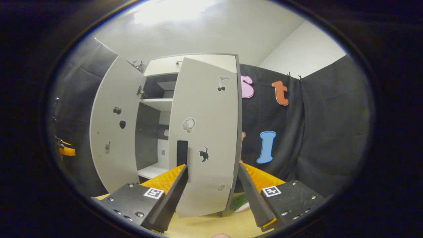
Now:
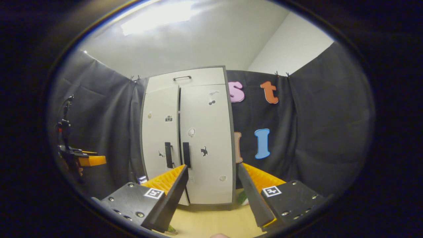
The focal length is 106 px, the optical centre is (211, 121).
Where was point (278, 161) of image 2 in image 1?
[279, 167]
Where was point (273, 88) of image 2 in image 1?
[285, 88]
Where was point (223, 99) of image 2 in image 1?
[233, 89]
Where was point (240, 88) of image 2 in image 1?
[250, 83]
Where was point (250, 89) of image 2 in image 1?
[261, 86]
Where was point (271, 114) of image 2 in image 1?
[280, 117]
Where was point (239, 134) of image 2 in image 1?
[243, 134]
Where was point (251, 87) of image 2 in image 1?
[262, 84]
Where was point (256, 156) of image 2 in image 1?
[258, 160]
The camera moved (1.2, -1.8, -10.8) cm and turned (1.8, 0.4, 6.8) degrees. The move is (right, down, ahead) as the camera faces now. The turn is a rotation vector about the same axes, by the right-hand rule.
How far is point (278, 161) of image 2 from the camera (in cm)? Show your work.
In image 1: (279, 167)
Lens distortion: too large to triangulate
Depth by eye ≈ 87.7 cm
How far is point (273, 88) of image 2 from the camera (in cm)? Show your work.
In image 1: (285, 88)
Lens distortion: too large to triangulate
Depth by eye ≈ 97.7 cm
